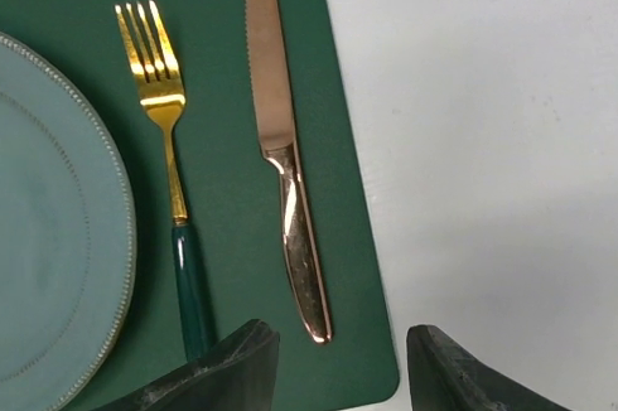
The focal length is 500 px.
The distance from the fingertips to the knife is 7.2 inches.
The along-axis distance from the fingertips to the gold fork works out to 6.3 inches.
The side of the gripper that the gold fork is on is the left.
